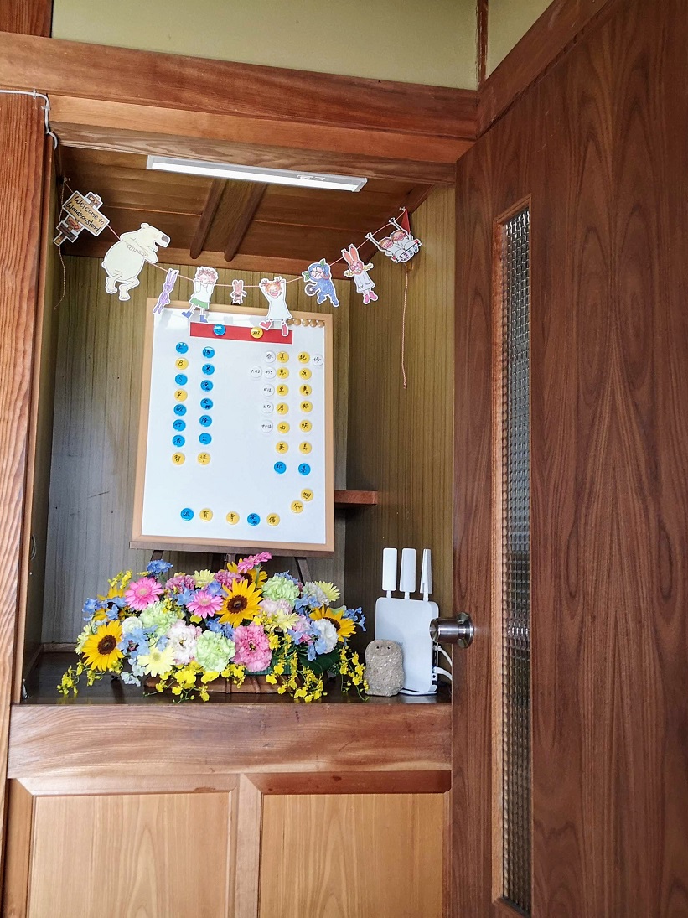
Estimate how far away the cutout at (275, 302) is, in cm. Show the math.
Opposite edges: (281, 276), (282, 336)
True size ≈ 13.8 cm
Size in the image = √((282 − 281)² + (336 − 276)²) = 60 px
Focal length ≈ 950 px
Depth = focal length × true size ÷ size in the image = 950 × 13.8 ÷ 60 = 218.5 cm
